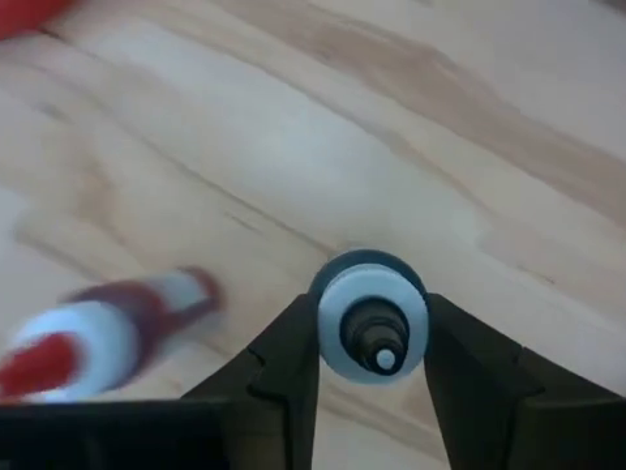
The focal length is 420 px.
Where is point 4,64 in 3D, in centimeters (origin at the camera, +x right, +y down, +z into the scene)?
(-15.7, -8.7, 22.1)

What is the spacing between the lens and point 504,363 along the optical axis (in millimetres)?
67

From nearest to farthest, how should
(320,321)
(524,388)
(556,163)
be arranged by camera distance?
(524,388), (320,321), (556,163)

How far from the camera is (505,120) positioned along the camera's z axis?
0.201 meters

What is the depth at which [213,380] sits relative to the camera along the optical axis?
0.065m

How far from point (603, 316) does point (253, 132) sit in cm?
19.3

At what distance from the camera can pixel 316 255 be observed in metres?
0.209

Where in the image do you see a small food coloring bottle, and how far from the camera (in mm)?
[369,320], 88 mm

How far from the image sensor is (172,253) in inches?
8.46

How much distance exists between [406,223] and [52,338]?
150 millimetres

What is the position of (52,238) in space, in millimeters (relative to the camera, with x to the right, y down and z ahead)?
(-132, 2, 220)

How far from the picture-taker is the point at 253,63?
0.210m

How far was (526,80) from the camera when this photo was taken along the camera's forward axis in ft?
0.657

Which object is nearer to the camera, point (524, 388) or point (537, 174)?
point (524, 388)

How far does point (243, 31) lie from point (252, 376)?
0.628 ft

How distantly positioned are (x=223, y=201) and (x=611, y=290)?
0.194 m

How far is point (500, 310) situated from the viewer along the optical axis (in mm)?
203
